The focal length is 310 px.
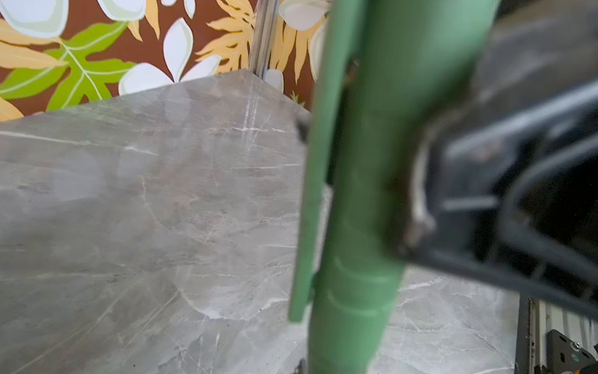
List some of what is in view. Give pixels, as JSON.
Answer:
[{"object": "green cap", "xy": [361, 161]}]

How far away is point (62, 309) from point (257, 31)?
2.098 ft

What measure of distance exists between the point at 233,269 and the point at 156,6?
0.419m

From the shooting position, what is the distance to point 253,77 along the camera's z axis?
742 millimetres

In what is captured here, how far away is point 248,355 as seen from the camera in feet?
0.985

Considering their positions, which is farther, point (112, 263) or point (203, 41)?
point (203, 41)

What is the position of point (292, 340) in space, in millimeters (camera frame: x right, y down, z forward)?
(-7, 155, 322)

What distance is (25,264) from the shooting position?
0.311 metres

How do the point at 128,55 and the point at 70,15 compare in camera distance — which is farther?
the point at 128,55

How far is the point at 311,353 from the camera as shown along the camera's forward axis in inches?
2.19

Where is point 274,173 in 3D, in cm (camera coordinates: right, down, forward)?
(-3.8, -1.8, 51.7)

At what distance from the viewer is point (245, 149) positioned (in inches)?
21.28

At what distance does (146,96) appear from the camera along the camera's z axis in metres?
0.568

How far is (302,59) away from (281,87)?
0.300 feet

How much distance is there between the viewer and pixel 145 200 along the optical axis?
405 mm

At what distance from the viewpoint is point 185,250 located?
369 millimetres

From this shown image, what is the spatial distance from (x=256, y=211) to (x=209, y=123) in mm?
204

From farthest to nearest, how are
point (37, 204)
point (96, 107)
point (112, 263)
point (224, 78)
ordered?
point (224, 78) → point (96, 107) → point (37, 204) → point (112, 263)
